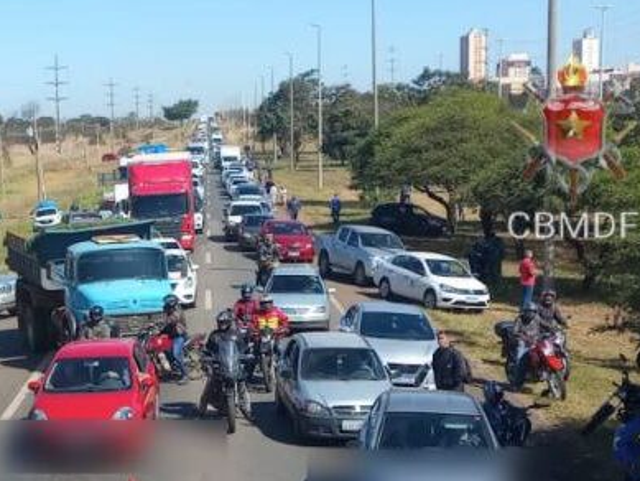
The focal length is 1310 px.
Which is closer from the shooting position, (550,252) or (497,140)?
(550,252)

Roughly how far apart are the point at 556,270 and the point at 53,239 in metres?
24.8

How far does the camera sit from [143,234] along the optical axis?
28.6 meters

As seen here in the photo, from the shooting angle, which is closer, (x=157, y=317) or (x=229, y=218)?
(x=157, y=317)

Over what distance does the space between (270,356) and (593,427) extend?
6246 millimetres

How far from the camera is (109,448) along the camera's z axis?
16.1 meters

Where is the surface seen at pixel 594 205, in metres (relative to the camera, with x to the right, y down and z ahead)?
(6.73, -0.85, 32.67)

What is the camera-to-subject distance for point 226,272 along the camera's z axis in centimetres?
4242

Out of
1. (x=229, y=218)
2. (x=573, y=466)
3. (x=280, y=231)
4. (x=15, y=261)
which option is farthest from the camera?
(x=229, y=218)

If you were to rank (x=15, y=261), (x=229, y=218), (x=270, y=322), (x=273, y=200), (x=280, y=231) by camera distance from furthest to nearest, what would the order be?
(x=273, y=200) → (x=229, y=218) → (x=280, y=231) → (x=15, y=261) → (x=270, y=322)

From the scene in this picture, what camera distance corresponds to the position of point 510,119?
171 ft

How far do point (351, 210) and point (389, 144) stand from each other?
15.9 metres

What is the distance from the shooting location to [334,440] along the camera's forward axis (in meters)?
17.7

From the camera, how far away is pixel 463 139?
166 ft

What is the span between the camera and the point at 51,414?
1655 centimetres

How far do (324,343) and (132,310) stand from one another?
19.3ft

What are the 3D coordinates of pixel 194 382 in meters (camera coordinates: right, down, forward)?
(-2.23, 2.53, 23.12)

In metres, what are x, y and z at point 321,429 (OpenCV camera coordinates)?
(0.02, 2.53, 17.51)

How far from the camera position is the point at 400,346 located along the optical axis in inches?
868

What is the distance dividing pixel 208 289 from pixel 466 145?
15619 millimetres

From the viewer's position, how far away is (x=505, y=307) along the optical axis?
36.2m

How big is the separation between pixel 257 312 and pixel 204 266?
70.2 ft
